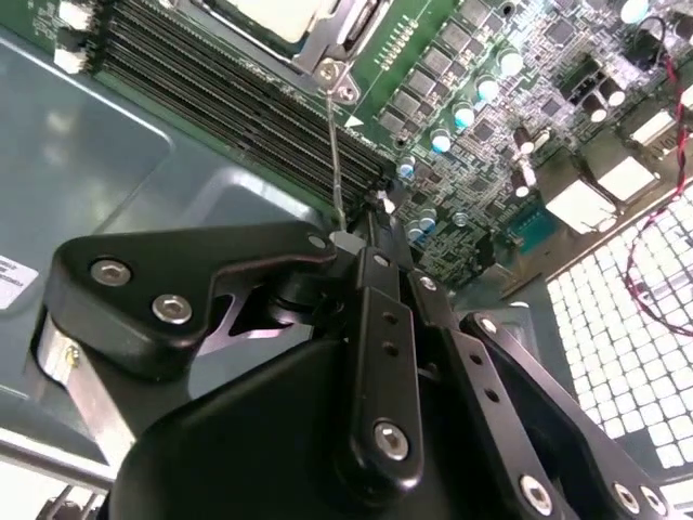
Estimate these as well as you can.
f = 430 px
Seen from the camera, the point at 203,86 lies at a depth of 0.194 metres.
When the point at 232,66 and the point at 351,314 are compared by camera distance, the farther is the point at 232,66.
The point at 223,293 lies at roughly 0.092 metres from the camera.
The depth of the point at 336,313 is 0.111 metres.
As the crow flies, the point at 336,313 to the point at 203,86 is 0.139 metres.
